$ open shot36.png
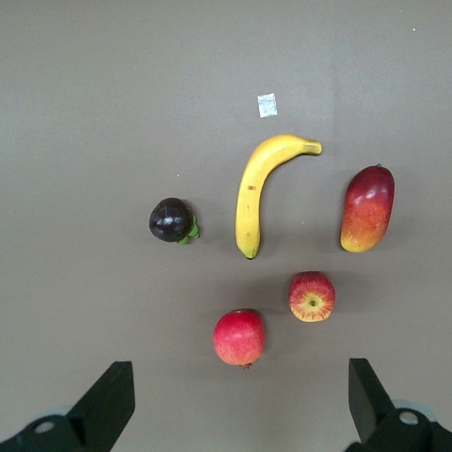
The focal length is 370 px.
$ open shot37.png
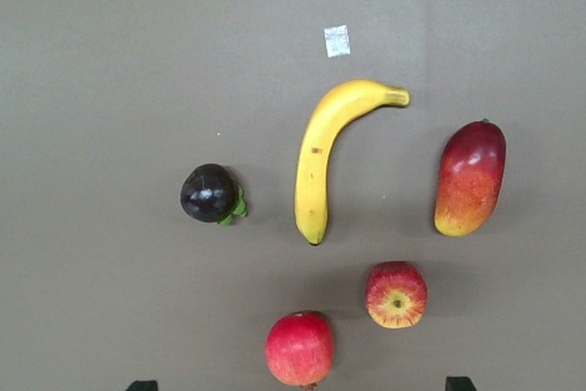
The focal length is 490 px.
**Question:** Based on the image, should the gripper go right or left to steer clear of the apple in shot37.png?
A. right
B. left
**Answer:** B. left

